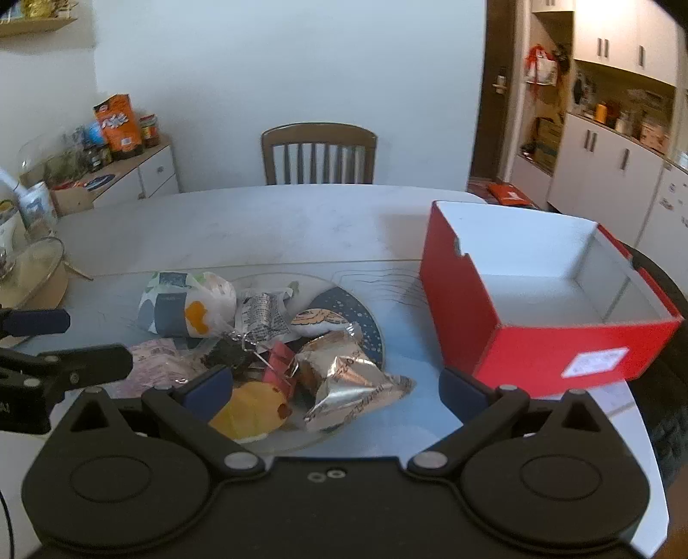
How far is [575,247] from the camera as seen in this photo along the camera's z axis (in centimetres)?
38.4

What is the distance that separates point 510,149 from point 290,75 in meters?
2.480

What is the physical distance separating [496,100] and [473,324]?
3.145 metres

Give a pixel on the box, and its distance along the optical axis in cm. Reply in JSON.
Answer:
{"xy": [538, 301], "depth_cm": 37.9}

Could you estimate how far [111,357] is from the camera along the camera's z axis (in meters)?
0.133

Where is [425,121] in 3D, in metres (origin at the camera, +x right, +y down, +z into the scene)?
(0.362, -0.710, 1.149)

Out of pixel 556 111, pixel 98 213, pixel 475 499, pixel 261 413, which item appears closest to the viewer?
pixel 475 499

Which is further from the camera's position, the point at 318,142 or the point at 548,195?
the point at 548,195

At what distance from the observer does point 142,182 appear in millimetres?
926

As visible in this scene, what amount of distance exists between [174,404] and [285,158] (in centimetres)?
129.6

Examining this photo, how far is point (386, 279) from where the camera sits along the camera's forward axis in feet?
1.377

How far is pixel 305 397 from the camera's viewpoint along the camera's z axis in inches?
11.06

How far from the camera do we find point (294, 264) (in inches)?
17.49

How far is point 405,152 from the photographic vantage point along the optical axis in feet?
4.069

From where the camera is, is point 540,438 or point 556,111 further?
point 556,111

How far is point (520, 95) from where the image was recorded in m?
2.175

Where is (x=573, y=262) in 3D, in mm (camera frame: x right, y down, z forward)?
(369, -49, 400)

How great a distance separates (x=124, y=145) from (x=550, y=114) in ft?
10.320
